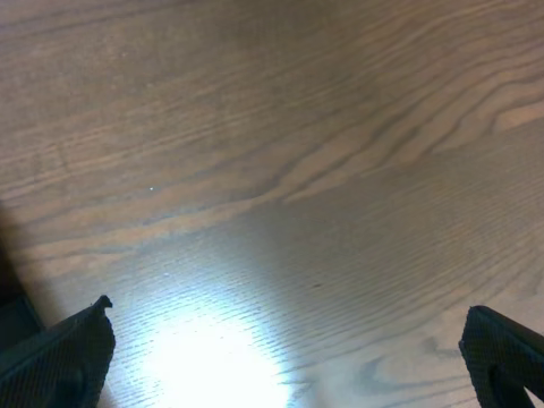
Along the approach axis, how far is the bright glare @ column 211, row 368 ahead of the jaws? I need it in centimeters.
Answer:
18 centimeters
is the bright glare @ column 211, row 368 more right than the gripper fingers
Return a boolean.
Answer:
false
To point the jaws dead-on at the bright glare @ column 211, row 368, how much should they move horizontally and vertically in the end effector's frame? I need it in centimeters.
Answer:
left 7 centimeters, then down 22 centimeters
